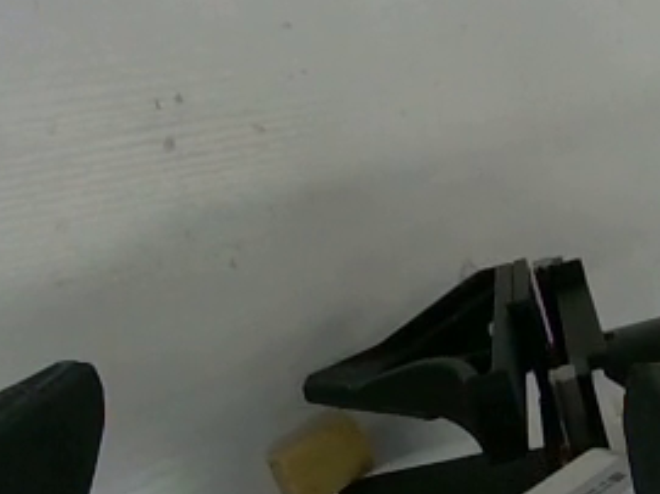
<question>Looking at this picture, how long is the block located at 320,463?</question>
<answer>3.7 centimetres</answer>
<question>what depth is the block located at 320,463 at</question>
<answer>32.7 centimetres</answer>
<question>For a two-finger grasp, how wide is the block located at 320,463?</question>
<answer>2.4 centimetres</answer>
